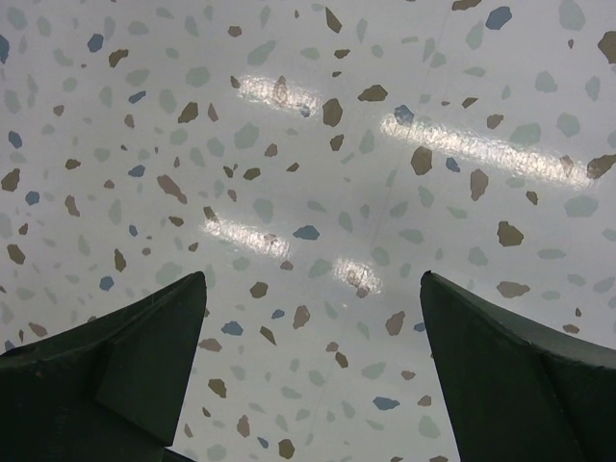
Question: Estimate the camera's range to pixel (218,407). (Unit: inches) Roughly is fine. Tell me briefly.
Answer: 13 in, roughly.

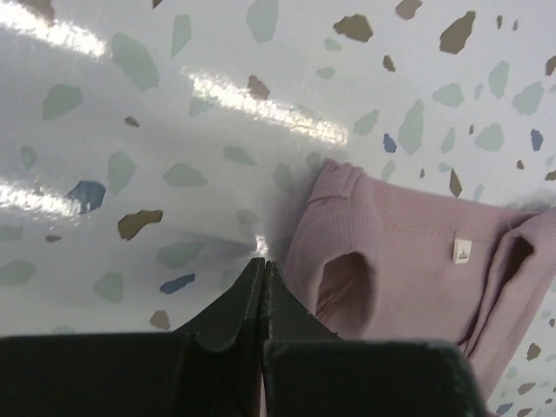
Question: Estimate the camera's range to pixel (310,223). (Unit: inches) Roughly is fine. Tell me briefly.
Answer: 6 in, roughly.

